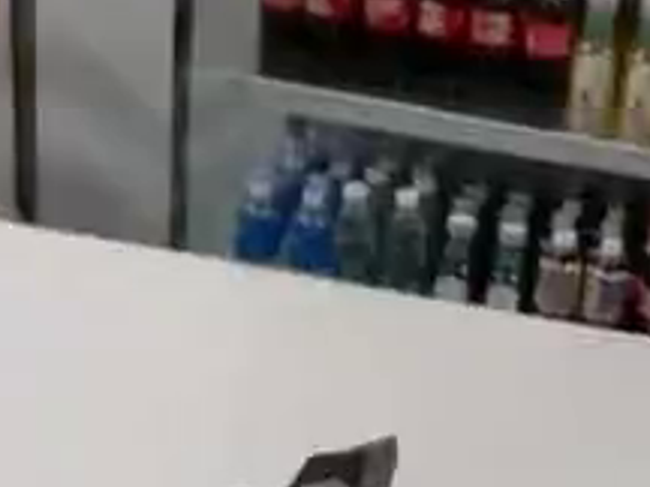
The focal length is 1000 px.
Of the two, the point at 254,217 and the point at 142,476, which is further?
the point at 254,217

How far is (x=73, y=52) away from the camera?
2.169m

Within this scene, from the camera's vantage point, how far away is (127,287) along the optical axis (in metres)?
0.642

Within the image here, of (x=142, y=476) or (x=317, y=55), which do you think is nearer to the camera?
(x=142, y=476)

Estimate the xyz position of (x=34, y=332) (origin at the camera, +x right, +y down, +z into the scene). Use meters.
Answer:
(-0.149, 0.047, 0.584)

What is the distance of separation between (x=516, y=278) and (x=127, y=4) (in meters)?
1.073

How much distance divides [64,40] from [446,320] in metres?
1.706

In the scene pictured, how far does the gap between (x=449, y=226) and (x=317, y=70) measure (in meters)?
0.280

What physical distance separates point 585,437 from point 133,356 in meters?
0.241

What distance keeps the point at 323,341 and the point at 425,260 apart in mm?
854

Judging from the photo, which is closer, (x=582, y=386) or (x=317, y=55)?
(x=582, y=386)

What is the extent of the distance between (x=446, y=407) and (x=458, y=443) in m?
0.033

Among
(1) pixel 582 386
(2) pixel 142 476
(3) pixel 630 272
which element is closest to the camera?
(2) pixel 142 476

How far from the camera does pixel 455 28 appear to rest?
4.312 feet

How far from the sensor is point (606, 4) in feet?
4.096

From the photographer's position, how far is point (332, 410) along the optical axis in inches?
20.52

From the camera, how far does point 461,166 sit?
5.085ft

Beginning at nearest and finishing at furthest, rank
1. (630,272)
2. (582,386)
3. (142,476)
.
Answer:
(142,476)
(582,386)
(630,272)

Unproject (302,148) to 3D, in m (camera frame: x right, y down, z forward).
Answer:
(-0.028, -0.150, 1.640)

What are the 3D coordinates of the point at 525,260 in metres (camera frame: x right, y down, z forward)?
(0.285, 0.023, 1.406)

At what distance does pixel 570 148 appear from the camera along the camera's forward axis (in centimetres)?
128.3

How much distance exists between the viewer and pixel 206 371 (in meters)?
0.552

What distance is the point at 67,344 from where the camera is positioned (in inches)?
22.63
